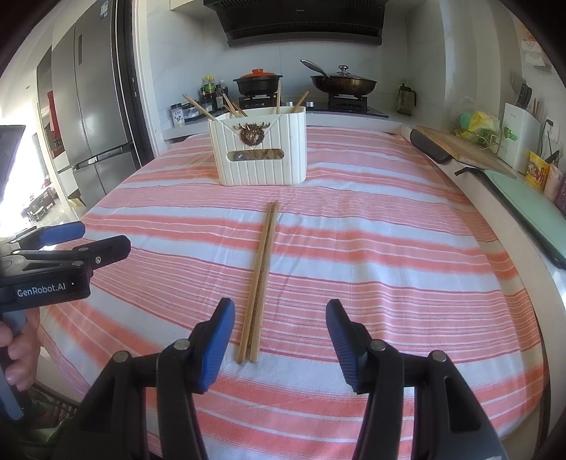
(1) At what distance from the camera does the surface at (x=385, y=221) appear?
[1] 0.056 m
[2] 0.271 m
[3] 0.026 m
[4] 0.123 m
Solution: 2
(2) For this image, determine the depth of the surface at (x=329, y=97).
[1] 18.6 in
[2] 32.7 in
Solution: 2
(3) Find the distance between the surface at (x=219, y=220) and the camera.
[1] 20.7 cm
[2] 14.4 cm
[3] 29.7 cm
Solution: 3
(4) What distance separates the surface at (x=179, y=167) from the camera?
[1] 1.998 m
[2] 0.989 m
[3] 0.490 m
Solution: 3
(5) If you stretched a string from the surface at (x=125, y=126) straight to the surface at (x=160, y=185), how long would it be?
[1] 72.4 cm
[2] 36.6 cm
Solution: 1
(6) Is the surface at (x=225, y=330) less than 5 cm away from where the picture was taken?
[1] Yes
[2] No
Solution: 2
